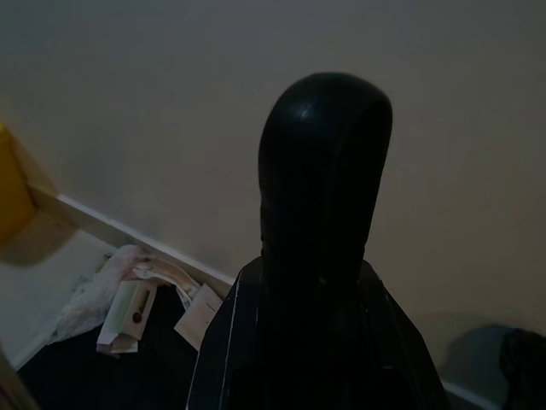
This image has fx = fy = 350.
Which has the larger distance to the camera, pixel (55, 196) or pixel (246, 22)? Tell me briefly.
Answer:
Pixel (55, 196), I'd say.
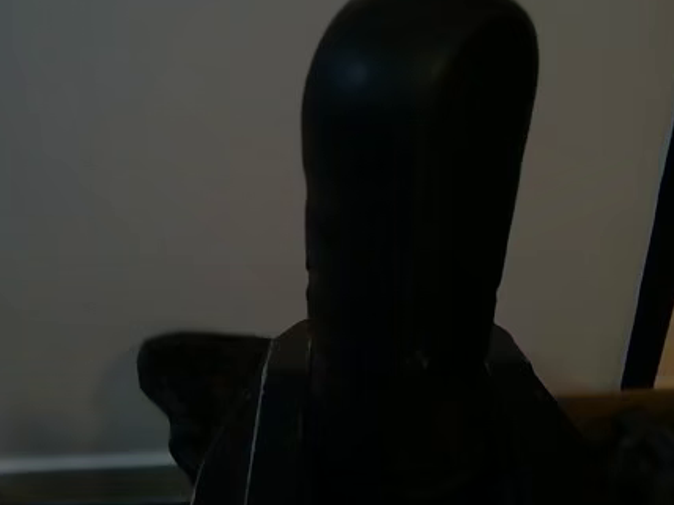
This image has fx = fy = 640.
Which has the larger distance to the camera, pixel (210, 504) or pixel (82, 128)? Tell me briefly.
Answer:
Pixel (82, 128), I'd say.
